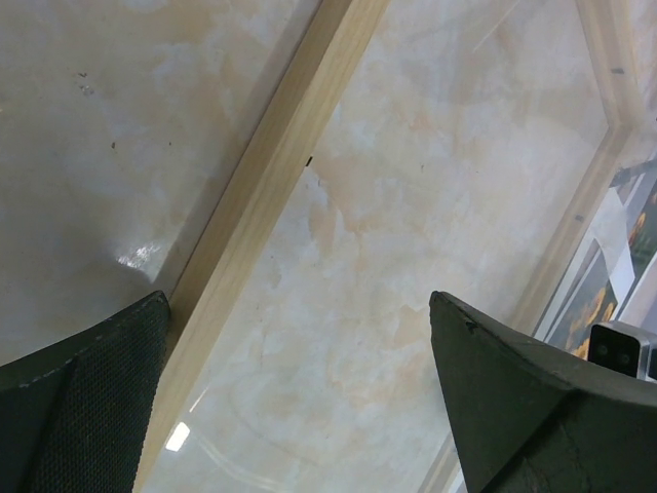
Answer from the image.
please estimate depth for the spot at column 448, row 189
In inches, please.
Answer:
9.9
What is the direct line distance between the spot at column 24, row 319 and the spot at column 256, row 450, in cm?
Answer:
13.3
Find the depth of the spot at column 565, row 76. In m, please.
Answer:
0.301
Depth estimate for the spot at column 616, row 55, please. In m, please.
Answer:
0.335
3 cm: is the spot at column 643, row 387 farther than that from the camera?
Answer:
Yes
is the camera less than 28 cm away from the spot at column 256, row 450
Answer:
Yes
